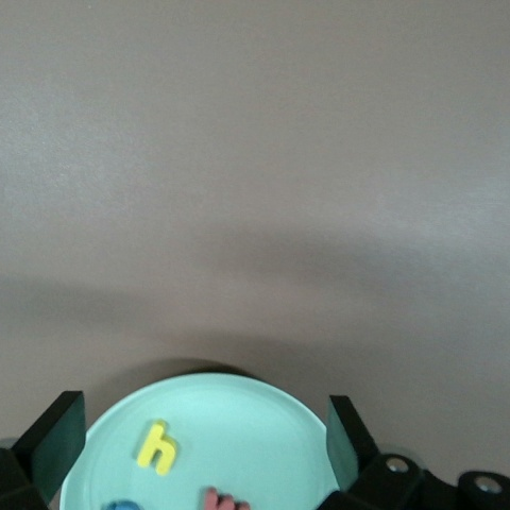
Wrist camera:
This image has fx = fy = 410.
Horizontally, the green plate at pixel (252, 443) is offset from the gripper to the right.
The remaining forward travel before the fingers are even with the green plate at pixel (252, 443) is 12.9 cm.
